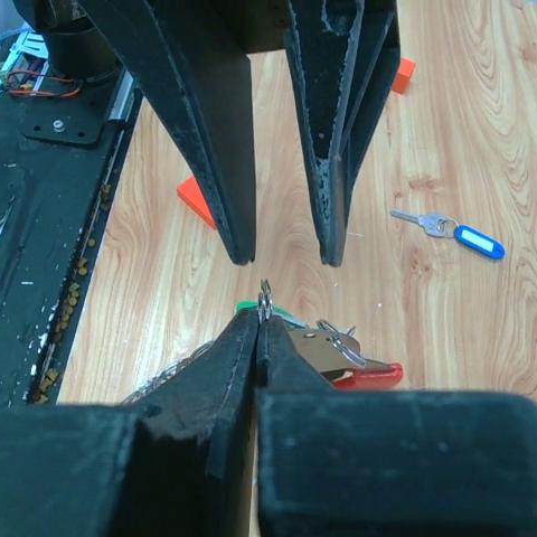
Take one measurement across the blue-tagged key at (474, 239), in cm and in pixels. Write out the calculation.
Physical size ≈ 4.9 cm
Opposite edges: (455, 229), (503, 255)
Apparent size = √((503 − 455)² + (255 − 229)²) = 55 px
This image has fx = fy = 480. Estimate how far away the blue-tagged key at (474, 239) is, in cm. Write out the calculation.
Depth = focal length × physical size / apparent size = 480 × 4.9 / 55 = 42.8 cm
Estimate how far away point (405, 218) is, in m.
0.443
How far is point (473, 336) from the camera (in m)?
0.398
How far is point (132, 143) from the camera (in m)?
0.452
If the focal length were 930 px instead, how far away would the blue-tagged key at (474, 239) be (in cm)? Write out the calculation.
Depth = focal length × physical size / apparent size = 930 × 4.9 / 55 = 82.9 cm
